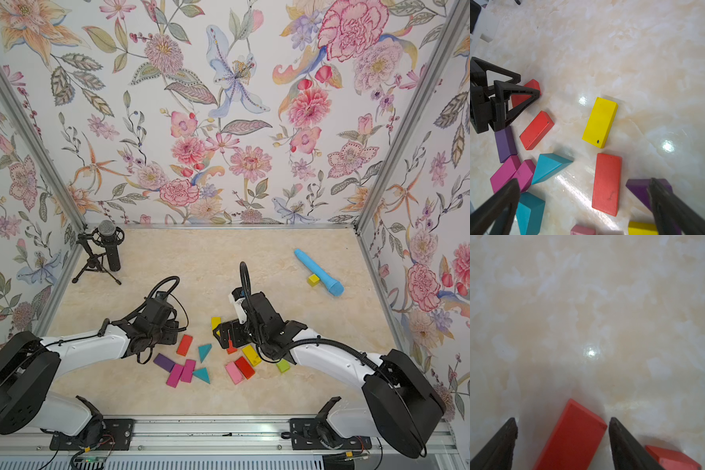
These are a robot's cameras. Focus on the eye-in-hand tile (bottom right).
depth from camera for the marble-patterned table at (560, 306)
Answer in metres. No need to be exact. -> The depth is 0.11m.
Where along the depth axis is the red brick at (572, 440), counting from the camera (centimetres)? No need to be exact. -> 9cm from the camera.
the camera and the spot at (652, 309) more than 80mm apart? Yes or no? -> yes
